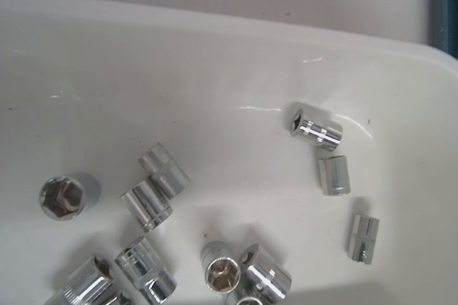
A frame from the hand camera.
Based on the photo, the length of the silver socket seen at column 139, row 260 is estimated at 3.2 centimetres.
The camera is separated from the silver socket seen at column 139, row 260 by 14.7 centimetres.
